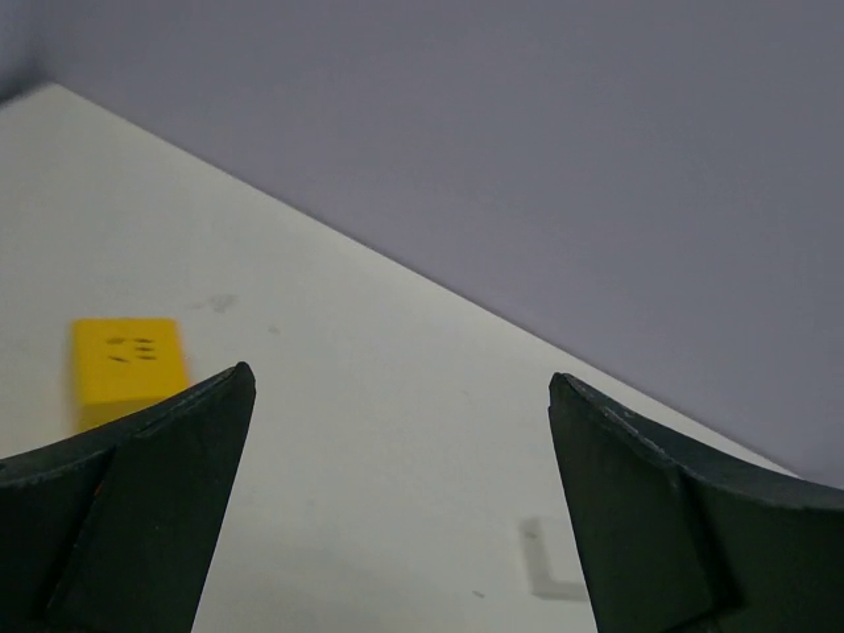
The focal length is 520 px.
Am I, at my fingertips, closer than 6 inches to the yellow block? (Y/N)
Answer: N
